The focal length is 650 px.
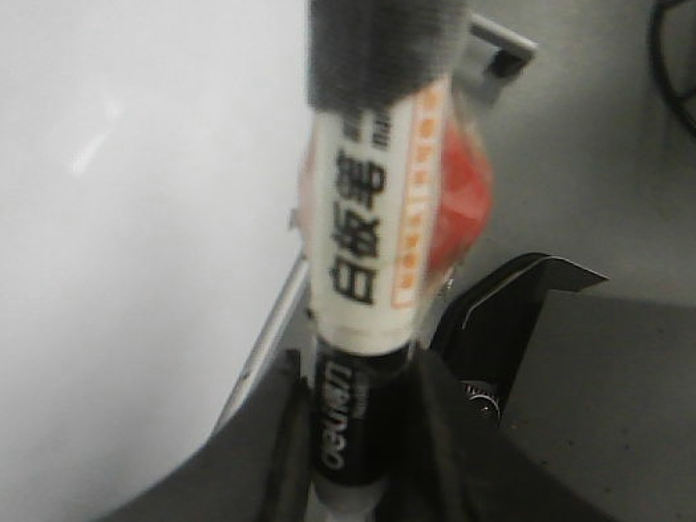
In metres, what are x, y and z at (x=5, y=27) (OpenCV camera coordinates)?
(-0.106, -0.073, 0.204)

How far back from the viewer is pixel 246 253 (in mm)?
325

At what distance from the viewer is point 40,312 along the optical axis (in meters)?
0.245

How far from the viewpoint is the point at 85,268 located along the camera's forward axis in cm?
25.5

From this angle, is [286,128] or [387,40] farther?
[286,128]

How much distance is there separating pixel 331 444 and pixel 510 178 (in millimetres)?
1143

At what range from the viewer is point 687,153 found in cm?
123.5

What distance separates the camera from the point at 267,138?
0.311m

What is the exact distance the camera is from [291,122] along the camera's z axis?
0.321m

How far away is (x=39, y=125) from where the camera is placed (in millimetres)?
222

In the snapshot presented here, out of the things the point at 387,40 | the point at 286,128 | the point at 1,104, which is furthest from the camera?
the point at 286,128

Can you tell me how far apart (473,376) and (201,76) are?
73.5cm

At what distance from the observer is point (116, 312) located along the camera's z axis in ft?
0.895

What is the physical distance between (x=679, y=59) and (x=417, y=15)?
141.3 centimetres

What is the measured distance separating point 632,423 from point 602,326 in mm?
151

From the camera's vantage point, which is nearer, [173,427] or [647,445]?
[173,427]

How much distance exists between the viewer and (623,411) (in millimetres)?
650

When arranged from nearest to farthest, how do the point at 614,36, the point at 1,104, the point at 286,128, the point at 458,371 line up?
the point at 1,104 < the point at 286,128 < the point at 458,371 < the point at 614,36

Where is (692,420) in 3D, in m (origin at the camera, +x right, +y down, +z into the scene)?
(0.298, 0.138, 0.566)

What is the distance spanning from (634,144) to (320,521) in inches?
50.05

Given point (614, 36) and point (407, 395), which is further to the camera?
point (614, 36)

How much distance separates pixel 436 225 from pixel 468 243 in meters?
0.012

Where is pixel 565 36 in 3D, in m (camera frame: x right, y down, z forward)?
(0.422, -0.437, 1.259)
